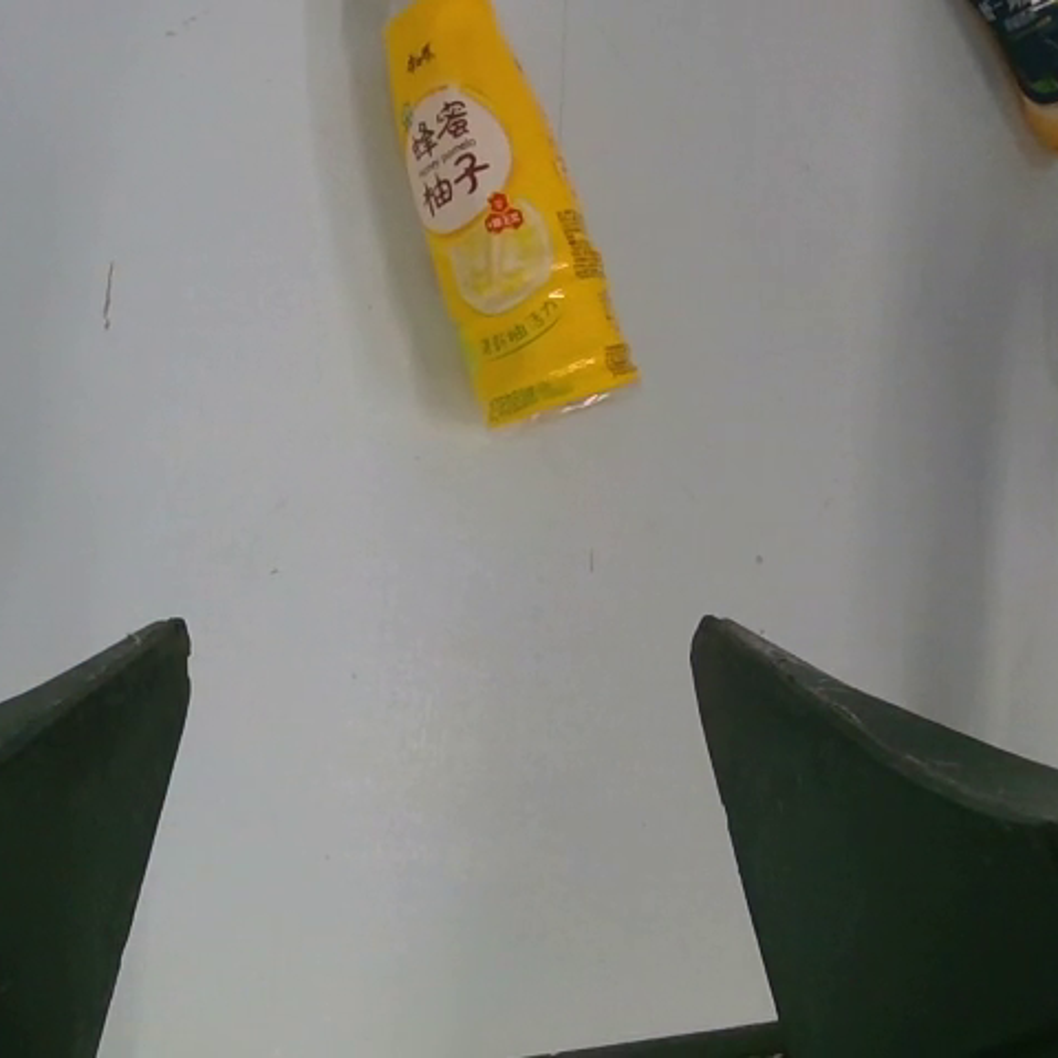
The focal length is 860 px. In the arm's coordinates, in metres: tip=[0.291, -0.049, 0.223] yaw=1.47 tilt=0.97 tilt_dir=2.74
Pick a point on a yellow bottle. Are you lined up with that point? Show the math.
Yellow bottle: pixel (519, 263)
Where the gripper would land, going straight down: (238, 596)
Offset right in the picture ≈ 0.095 m
Offset up in the picture ≈ 0.127 m
Picture right, in the arm's axes = (cos(yaw), sin(yaw)) = (cos(1.47), sin(1.47)) = (0.101, 0.995)
Picture up, in the arm's axes = (-sin(yaw), cos(yaw)) = (-0.995, 0.101)
Move = offset right × picture right + offset up × picture up = 0.095 × (0.101, 0.995) + 0.127 × (-0.995, 0.101) = (-0.117, 0.107) m
Goal = tip + move = (0.291, -0.049) + (-0.117, 0.107) = (0.174, 0.058) m
Length of the move = √((-0.117)² + 0.107²) = 0.159 m
Lined up (within 0.02 m)? 0.159 ≥ 0.02, so no
